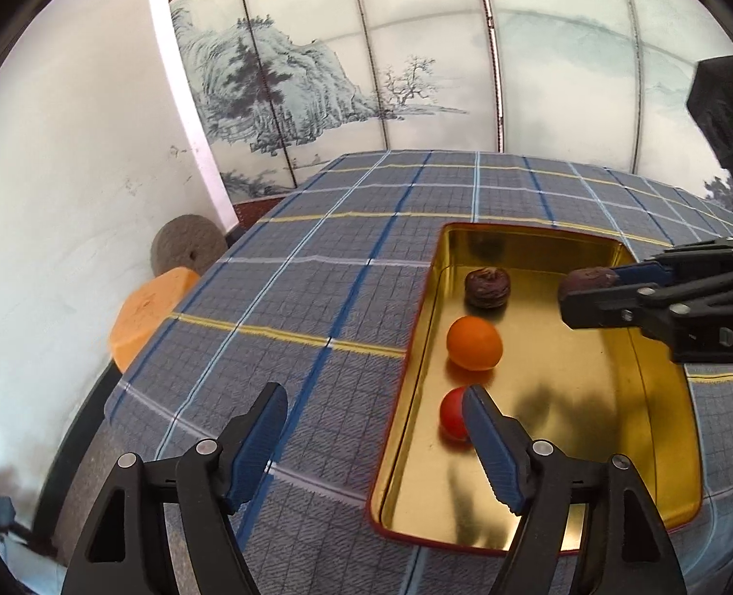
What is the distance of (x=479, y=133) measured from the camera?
821mm

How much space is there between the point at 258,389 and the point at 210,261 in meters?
1.501

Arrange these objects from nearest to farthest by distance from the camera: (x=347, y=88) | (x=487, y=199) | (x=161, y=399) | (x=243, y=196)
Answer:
(x=161, y=399) < (x=487, y=199) < (x=347, y=88) < (x=243, y=196)

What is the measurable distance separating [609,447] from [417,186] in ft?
1.410

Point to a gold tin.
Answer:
(662, 416)

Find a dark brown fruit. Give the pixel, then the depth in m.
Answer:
(487, 288), 0.217 m

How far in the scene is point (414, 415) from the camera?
0.172 meters

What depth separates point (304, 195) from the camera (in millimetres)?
510

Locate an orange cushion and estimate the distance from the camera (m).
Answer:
[145,314], 0.637 m

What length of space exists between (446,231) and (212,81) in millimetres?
1541

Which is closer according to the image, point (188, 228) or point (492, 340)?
point (492, 340)

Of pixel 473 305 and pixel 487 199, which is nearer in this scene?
pixel 473 305

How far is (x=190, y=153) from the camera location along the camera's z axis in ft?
4.340

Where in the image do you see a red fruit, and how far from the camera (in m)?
[451, 418], 0.143 m

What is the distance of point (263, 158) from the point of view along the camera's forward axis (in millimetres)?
1315

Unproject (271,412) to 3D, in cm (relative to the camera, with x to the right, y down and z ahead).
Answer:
(-3.3, 3.9, 9.3)

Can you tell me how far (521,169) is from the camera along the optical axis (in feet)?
1.507

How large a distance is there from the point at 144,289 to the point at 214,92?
1.058 metres

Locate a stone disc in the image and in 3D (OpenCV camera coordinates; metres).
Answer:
[188, 244], at (-0.932, -0.284, 1.340)

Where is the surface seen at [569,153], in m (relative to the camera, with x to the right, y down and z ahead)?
(0.644, -0.470, 0.706)

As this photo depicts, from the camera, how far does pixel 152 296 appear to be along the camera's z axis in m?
0.694

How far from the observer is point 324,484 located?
0.490 ft
